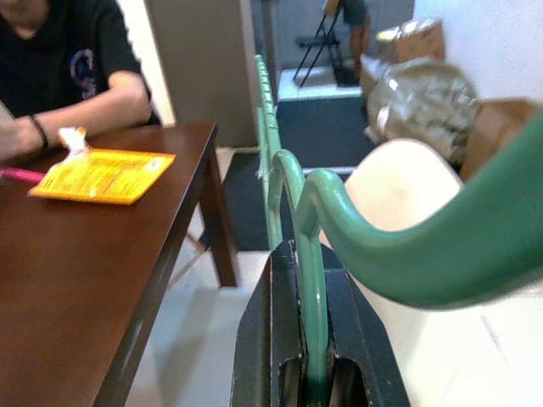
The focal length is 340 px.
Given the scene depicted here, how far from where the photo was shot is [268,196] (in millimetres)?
142

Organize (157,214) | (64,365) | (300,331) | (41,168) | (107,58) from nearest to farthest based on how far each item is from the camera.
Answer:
(300,331), (64,365), (157,214), (41,168), (107,58)

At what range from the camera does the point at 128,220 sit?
375 millimetres

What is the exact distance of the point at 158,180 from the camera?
1.467 feet

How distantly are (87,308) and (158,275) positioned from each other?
0.061 metres

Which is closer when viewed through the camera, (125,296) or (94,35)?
(125,296)

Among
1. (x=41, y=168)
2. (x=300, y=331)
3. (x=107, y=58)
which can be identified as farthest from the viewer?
(x=107, y=58)

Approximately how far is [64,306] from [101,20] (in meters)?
0.653

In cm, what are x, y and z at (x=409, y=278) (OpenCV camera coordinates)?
(1.8, 1.1, 4.6)

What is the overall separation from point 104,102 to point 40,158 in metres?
0.151

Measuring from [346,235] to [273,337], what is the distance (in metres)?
0.026

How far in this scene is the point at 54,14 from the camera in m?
0.727

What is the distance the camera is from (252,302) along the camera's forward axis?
75 mm

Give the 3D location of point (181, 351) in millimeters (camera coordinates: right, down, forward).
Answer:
(-214, 367, 818)

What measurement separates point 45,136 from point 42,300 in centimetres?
34.0

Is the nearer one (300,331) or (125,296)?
(300,331)

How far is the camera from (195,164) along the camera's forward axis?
1.562 ft

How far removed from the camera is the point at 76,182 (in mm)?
430

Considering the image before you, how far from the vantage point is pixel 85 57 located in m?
0.784

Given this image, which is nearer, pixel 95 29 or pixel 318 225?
pixel 318 225

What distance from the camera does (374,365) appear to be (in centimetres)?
6.2

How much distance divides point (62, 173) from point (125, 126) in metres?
0.243

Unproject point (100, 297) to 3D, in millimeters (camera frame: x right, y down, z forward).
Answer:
(-143, 84, 287)
